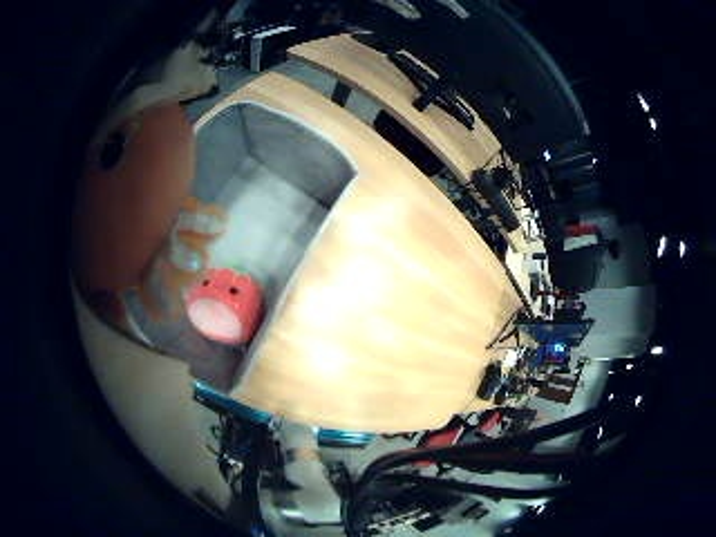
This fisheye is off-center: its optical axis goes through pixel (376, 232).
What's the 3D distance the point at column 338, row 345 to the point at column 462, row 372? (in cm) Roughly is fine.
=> 50 centimeters.
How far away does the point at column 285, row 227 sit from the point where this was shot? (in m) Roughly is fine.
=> 0.30 meters.
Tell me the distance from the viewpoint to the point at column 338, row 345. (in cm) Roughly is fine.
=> 32 centimeters.
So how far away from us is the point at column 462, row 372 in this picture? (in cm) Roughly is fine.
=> 47 centimeters.
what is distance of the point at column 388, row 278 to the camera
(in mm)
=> 384 millimeters.
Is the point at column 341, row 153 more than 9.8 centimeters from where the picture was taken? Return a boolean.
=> True
